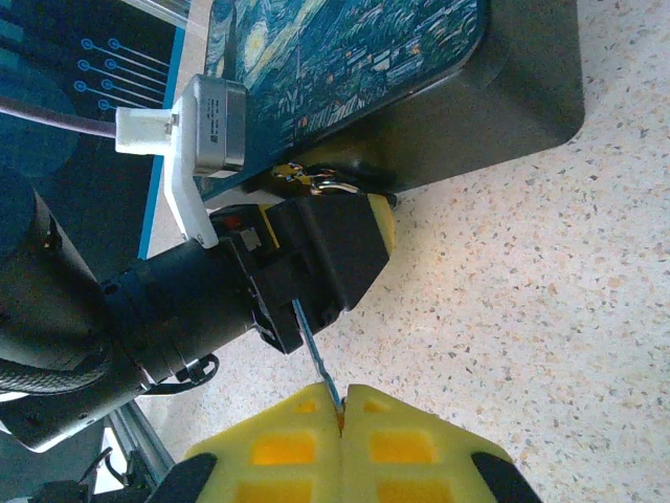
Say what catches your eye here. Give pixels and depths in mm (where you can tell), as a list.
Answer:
- tiny silvery padlock [314, 181]: 214 mm
- thin key [315, 354]

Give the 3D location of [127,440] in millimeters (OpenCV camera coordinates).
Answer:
(-330, 291, 639)

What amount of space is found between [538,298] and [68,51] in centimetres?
82.3

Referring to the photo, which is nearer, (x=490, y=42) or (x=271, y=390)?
(x=490, y=42)

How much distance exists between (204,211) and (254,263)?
0.036 meters

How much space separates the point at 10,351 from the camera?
122 millimetres

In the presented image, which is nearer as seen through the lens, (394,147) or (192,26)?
(394,147)

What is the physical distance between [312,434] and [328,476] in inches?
0.50

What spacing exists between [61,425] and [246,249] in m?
0.102

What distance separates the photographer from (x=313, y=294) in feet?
0.653

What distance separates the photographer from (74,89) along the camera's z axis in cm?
69.4

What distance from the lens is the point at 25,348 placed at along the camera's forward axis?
0.124 metres

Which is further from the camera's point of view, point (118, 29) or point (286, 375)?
point (118, 29)

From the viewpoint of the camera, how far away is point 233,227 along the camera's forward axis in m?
0.191

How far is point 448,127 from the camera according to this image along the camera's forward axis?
0.165m

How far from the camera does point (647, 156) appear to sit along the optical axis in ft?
0.522

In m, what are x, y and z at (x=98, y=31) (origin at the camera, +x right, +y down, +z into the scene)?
(-0.415, -0.391, 0.708)

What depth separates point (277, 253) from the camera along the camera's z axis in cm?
19.0
